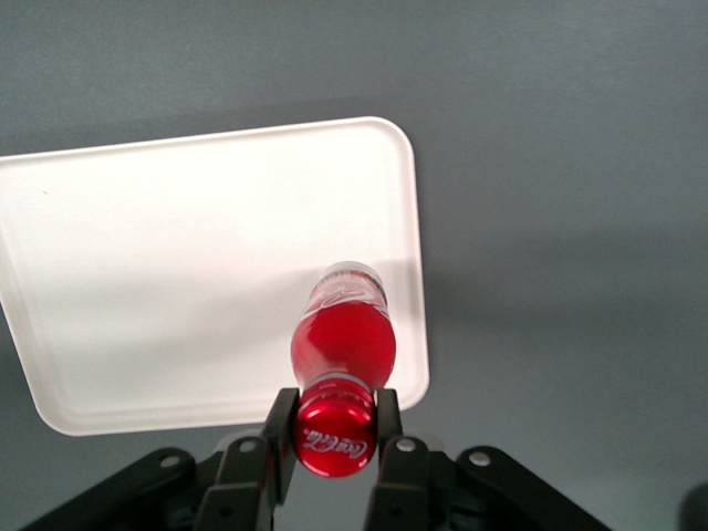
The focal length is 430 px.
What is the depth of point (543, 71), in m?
0.344
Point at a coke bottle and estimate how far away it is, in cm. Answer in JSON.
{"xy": [343, 349], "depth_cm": 18.9}
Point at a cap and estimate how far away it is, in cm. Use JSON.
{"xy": [335, 426], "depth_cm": 14.4}
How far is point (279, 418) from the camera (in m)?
0.131
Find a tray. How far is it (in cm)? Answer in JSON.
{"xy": [163, 262], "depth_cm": 38.1}
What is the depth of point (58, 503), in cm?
44.8
